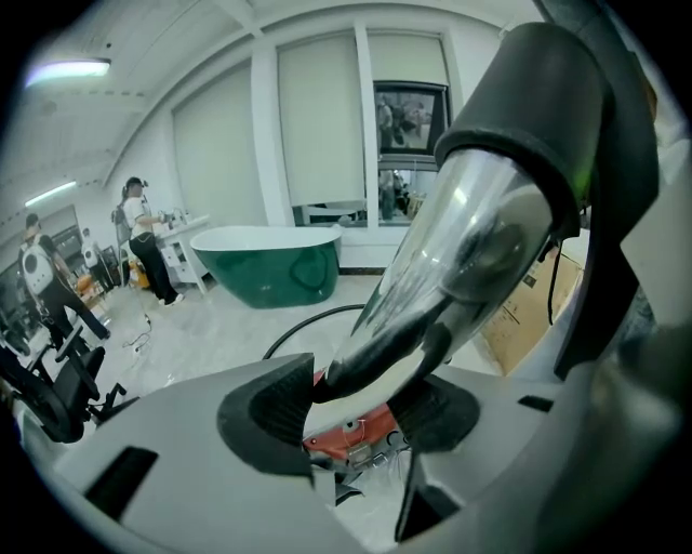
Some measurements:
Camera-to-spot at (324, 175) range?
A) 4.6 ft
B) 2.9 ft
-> A)
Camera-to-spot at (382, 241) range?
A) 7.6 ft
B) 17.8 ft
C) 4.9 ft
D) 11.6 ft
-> C)
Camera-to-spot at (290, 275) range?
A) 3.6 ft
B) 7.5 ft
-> A)
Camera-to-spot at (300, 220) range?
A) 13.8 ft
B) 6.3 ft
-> B)
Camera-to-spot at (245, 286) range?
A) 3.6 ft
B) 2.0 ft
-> A)
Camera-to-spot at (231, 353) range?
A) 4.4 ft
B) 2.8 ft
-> B)
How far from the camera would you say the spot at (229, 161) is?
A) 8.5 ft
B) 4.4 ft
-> B)
